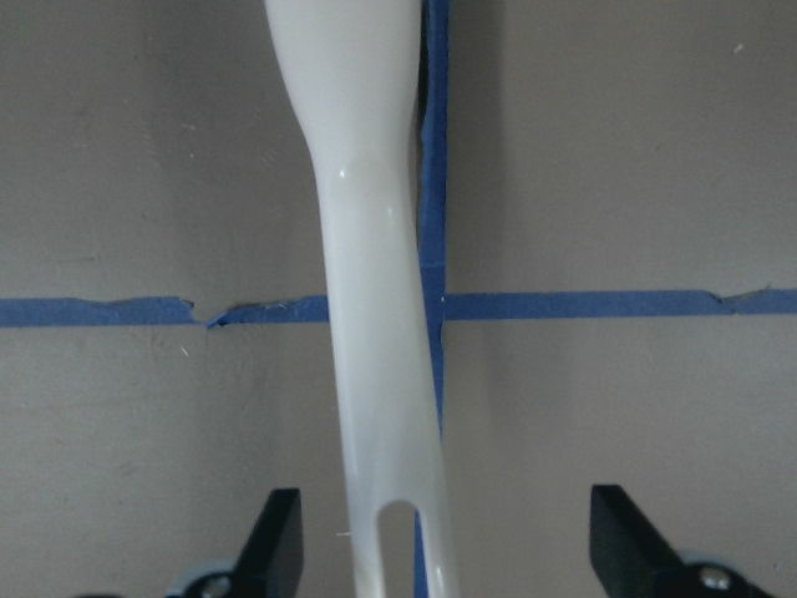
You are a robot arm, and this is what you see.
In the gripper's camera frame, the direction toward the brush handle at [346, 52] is up.
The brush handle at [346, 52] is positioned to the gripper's left.
